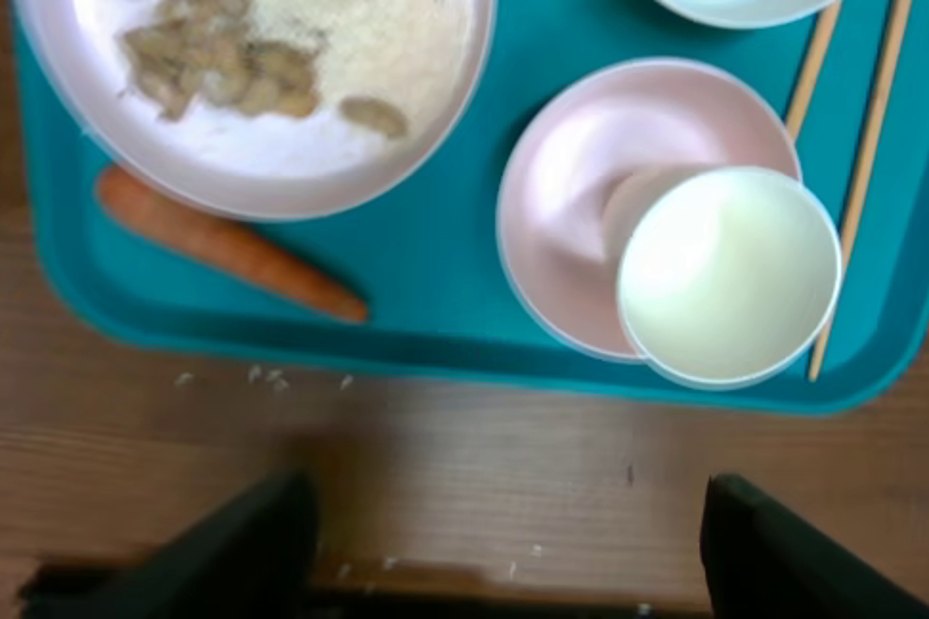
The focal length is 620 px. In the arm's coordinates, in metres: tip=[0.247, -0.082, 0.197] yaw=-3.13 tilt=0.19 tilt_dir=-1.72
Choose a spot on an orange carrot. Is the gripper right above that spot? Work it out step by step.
Orange carrot: at (194, 234)
Going straight down, the gripper lands at: (500, 260)
Gap right in the picture ~ -0.130 m
Gap up in the picture ~ 0.006 m
Picture right, in the arm's axes = (cos(yaw), sin(yaw)) = (cos(-3.13), sin(-3.13)) = (-1.000, -0.012)
Picture up, in the arm's axes = (-sin(yaw), cos(yaw)) = (0.012, -1.000)
Move = gap right * picture right + gap up * picture up = -0.130 * (-1.000, -0.012) + 0.006 * (0.012, -1.000) = (0.130, -0.004) m
Goal = tip + move = (0.247, -0.082) + (0.130, -0.004) = (0.377, -0.086) m
Distance to move = sqrt(0.130**2 + (-0.004)**2) = 0.130 m
Lined up (within 0.02 m)? 0.130 >= 0.02, so no
